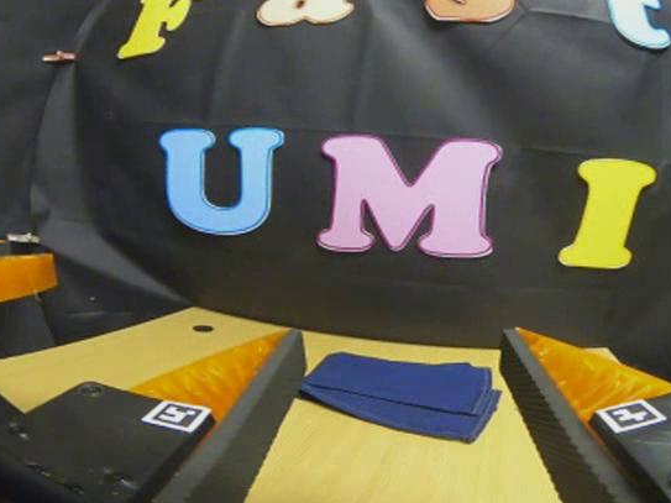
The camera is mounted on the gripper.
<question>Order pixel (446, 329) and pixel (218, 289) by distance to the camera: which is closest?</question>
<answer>Pixel (446, 329).</answer>
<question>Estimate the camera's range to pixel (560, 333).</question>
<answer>Around 27.1 inches.</answer>
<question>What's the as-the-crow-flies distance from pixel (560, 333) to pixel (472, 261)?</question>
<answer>Around 11.1 inches.</answer>
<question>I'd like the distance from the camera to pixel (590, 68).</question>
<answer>Around 20.3 inches.</answer>
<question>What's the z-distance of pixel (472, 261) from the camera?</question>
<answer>Around 27.9 inches.</answer>
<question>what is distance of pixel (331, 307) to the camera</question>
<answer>Around 33.2 inches.</answer>
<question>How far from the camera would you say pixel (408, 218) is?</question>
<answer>Around 28.5 inches.</answer>
